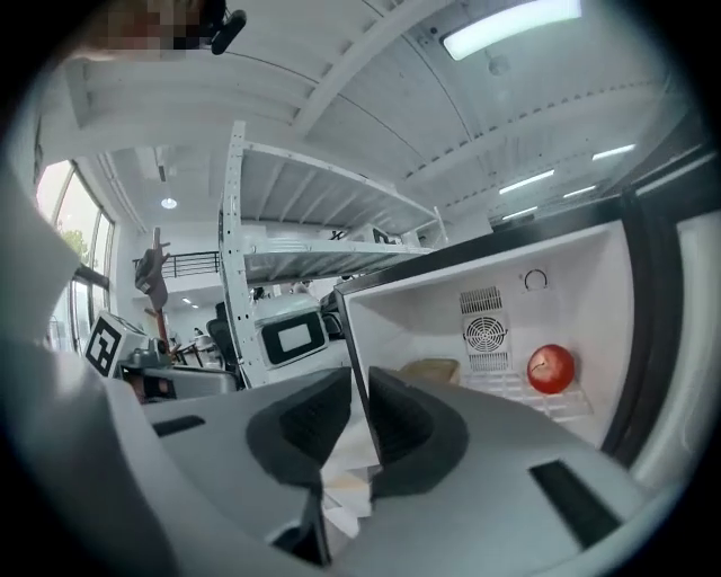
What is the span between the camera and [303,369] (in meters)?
0.511

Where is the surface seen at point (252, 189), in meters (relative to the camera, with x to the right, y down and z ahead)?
(-0.543, -0.481, 0.708)

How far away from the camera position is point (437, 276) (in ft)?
0.620

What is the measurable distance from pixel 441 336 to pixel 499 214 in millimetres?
5025

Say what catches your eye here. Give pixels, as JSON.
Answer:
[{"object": "tan container", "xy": [430, 370]}, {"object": "red round fruit", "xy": [549, 370]}]

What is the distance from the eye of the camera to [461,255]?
169 millimetres

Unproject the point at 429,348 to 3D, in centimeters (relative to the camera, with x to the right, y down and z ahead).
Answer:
(17.9, 16.5, 40.9)

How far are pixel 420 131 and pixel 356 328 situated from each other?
2.369 m

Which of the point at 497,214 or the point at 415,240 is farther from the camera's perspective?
the point at 497,214

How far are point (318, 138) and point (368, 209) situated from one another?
1.060 m

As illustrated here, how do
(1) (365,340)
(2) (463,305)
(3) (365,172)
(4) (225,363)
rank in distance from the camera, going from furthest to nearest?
(3) (365,172)
(4) (225,363)
(2) (463,305)
(1) (365,340)

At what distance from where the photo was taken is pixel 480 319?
32.0 centimetres

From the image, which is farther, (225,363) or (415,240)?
(415,240)

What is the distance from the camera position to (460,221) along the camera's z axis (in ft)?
13.848

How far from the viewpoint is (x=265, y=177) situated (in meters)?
0.655

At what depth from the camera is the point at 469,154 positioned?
1786 mm

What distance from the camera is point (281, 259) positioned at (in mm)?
609

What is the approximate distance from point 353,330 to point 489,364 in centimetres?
31.9
